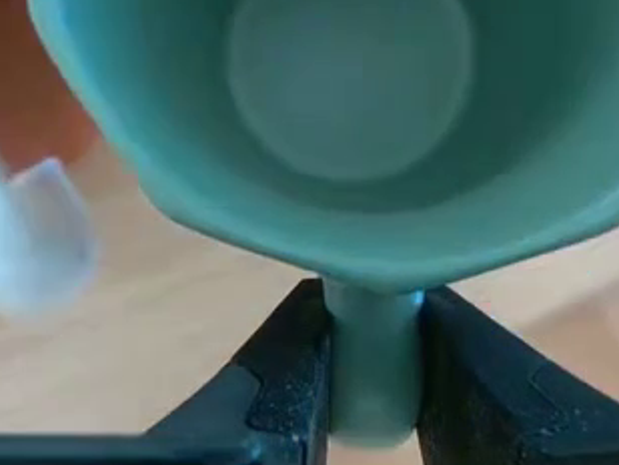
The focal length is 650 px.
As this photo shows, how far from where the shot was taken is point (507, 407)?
65 millimetres

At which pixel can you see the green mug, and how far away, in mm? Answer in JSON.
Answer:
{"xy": [399, 23], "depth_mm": 128}

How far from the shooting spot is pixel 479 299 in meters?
0.204

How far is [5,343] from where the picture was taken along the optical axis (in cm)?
19.1

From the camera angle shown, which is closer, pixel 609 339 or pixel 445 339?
pixel 445 339

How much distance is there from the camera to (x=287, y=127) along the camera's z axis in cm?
13.0

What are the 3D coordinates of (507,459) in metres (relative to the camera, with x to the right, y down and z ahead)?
(0.019, 0.022, 0.064)

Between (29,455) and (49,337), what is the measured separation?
0.169 m

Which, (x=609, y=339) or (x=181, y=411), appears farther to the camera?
(x=609, y=339)

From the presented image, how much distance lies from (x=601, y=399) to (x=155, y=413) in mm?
151

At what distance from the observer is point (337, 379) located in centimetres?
9.3

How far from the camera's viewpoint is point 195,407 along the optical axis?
64mm

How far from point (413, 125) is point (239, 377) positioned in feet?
0.248

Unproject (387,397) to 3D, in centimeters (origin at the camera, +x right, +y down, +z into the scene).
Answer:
(1.1, 2.3, 9.3)

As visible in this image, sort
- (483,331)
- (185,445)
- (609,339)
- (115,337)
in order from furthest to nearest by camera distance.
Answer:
(609,339) → (115,337) → (483,331) → (185,445)

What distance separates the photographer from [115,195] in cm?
19.7

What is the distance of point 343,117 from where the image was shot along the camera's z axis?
0.130 meters
